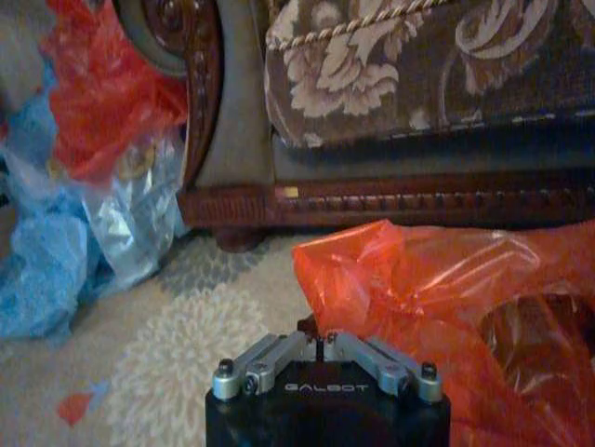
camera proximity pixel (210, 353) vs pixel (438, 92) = pixel (438, 92)
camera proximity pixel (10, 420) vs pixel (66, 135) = pixel (10, 420)
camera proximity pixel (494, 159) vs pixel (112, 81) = pixel (494, 159)
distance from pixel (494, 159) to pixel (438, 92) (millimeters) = 214
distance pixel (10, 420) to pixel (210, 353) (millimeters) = 380
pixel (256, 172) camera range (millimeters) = 719
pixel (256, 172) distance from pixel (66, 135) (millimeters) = 498
